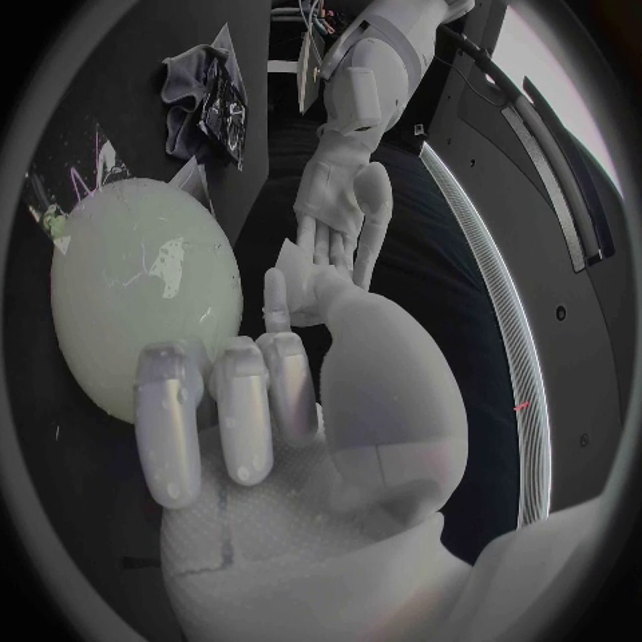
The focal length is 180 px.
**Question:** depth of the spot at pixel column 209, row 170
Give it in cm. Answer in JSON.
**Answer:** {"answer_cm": 24.4}

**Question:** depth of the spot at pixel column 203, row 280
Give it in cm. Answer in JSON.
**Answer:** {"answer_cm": 9.6}

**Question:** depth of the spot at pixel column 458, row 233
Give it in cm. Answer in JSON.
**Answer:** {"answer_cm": 134.0}

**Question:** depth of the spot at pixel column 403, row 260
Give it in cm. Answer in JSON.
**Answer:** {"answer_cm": 100.3}

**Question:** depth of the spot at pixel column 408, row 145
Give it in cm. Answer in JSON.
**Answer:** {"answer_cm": 198.1}

